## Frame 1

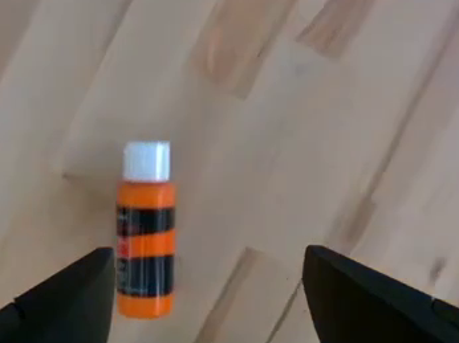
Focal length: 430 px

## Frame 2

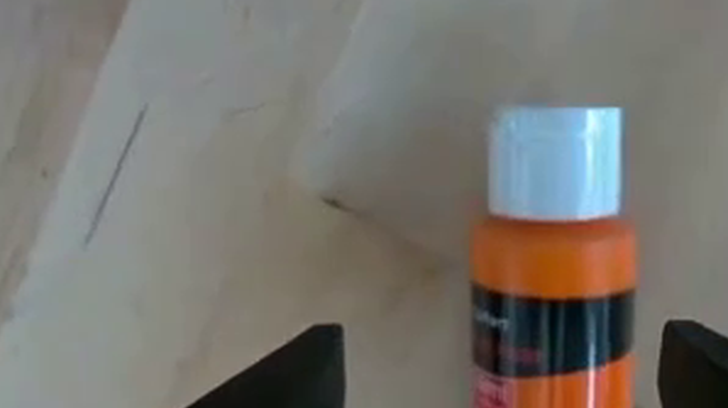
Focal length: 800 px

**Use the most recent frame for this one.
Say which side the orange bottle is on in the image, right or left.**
right

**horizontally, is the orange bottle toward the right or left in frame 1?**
left

